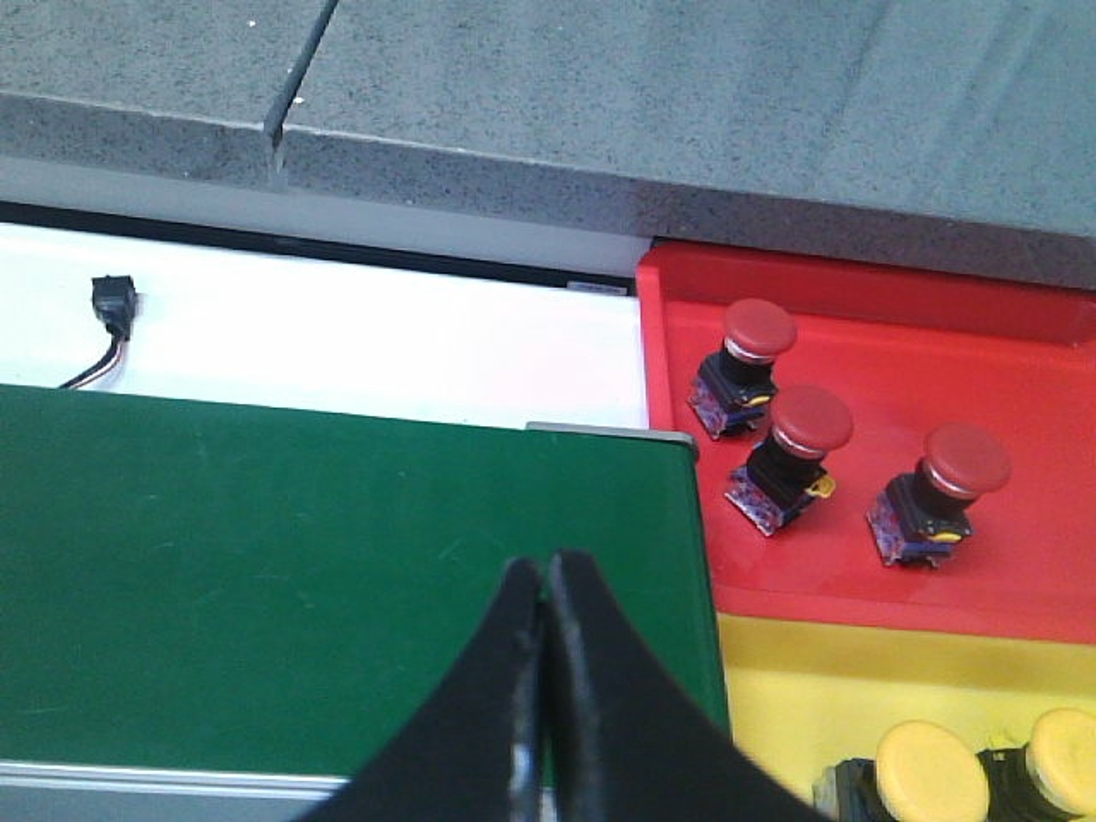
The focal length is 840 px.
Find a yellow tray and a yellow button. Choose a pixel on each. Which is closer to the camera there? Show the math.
Yellow tray: at (816, 692), depth ≈ 37.8 cm
Yellow button: at (930, 778), depth ≈ 28.2 cm
Compare the depths: 28.2 < 37.8
Closer to the camera: yellow button
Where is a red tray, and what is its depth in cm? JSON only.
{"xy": [922, 350], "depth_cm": 53.8}
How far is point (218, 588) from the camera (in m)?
0.306
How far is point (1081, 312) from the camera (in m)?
0.533
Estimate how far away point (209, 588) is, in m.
0.306
